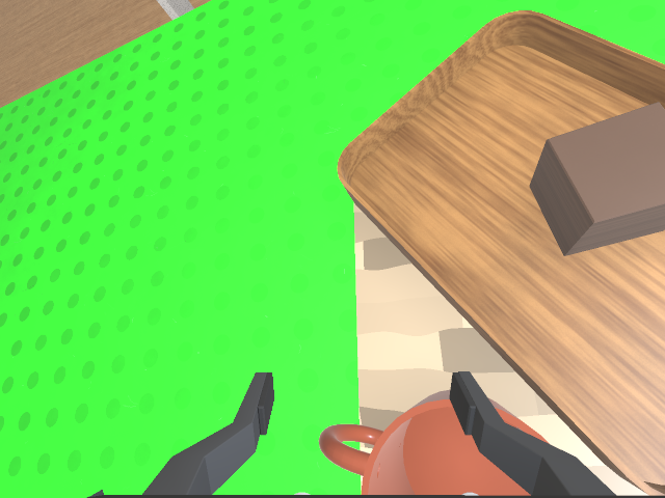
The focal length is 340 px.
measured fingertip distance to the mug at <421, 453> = 138 millimeters
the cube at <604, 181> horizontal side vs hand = right
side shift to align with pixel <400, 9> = 63 millimeters to the right
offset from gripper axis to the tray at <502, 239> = 117 millimeters to the right; 16 millimeters up
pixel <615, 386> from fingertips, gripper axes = 161 millimeters to the right; 55 millimeters down; 63 millimeters forward
